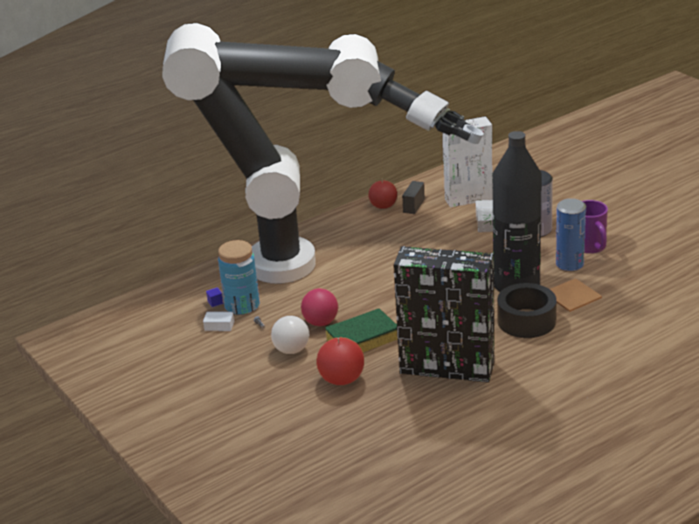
Prompt: distance from camera to the tile located at (574, 294) (meters)? Format: JSON
Response: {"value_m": 2.44}

Prompt: Camera-to-ball located at (319, 306) range (meters)? Format: JSON
Response: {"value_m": 2.37}

Prompt: Quick one: depth of the spot at pixel (210, 47) (meters)? Format: JSON
Response: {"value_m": 2.33}

Prompt: How far from the camera would you say the box located at (468, 167) is (meters)? Format: JSON
Response: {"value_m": 2.71}

Prompt: What distance is there between the box located at (468, 167) and the ball located at (319, 306) (meters)? Format: JSON
Response: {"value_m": 0.53}

Prompt: Measure how far the tile located at (574, 294) and the block located at (413, 197) are from each other. Answer in meters. Format: JSON
Response: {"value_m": 0.44}

Prompt: Is the spot at pixel (619, 148) farther from the camera than the spot at pixel (431, 375), or is it the other way around? Format: JSON
Response: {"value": "spot at pixel (619, 148)"}

Prompt: Which of the block located at (413, 197) and the spot at pixel (219, 361) is at the greater distance from the camera? Format: JSON
Response: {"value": "block located at (413, 197)"}

